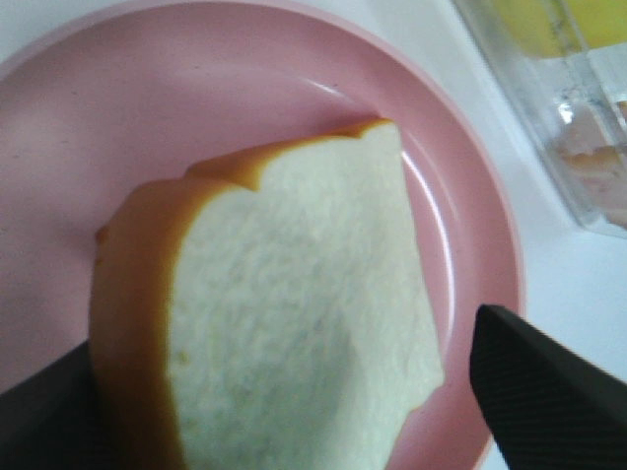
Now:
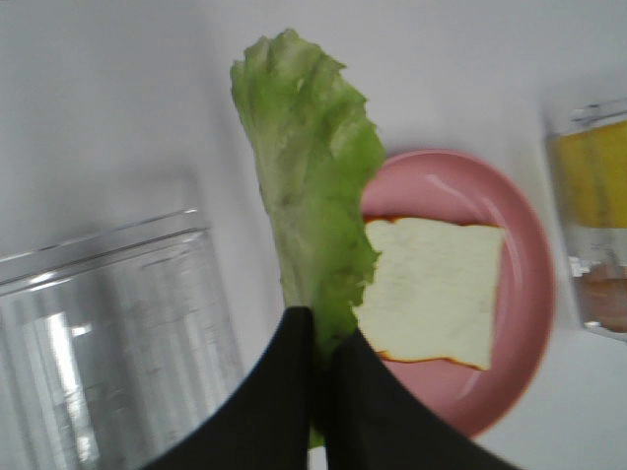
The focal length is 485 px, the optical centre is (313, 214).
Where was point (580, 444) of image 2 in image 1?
hidden
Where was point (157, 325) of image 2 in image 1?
out of view
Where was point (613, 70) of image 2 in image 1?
out of view
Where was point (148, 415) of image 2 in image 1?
out of view
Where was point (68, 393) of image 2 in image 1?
out of view
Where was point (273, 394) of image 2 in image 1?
on the gripper
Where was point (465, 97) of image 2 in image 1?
out of view
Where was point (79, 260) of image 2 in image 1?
out of view
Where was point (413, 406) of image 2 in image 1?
on the gripper
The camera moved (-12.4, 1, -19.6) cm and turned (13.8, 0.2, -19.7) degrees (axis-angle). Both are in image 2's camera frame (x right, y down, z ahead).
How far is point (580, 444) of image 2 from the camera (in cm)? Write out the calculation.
Same point in image 1: hidden, so can't triangulate
Estimated depth ≈ 42.5 cm
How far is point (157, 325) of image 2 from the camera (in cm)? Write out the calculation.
Same point in image 1: out of view, so can't triangulate
Estimated depth ≈ 30.6 cm
